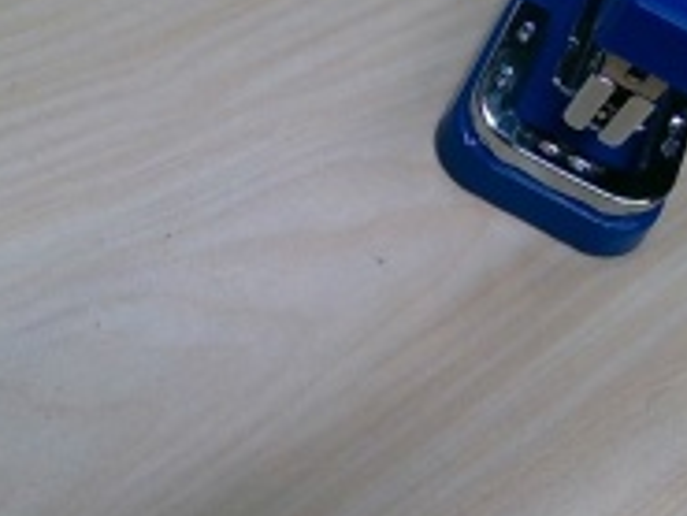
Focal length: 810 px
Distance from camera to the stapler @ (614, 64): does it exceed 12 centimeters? Yes.
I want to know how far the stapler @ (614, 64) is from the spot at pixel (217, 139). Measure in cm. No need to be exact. 9
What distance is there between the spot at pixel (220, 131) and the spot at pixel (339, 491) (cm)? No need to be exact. 9
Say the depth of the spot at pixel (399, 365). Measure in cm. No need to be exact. 18
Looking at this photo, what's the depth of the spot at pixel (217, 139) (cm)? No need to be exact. 19
